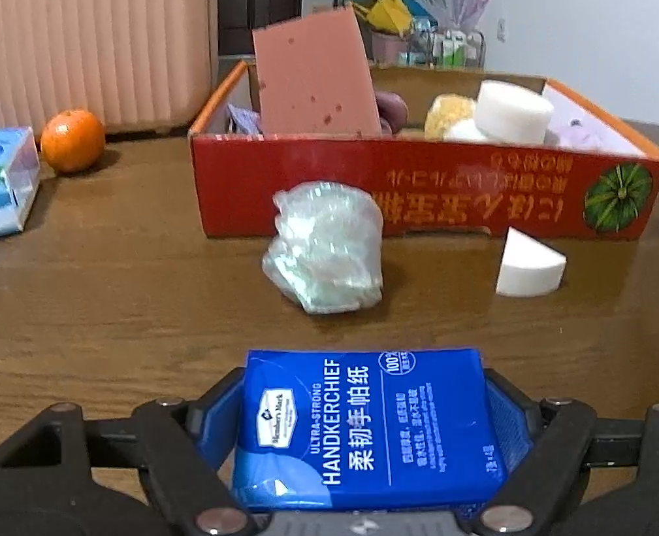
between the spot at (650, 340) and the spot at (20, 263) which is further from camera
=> The spot at (20, 263)
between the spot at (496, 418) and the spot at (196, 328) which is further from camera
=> The spot at (196, 328)
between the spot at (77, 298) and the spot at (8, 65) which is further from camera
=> The spot at (8, 65)
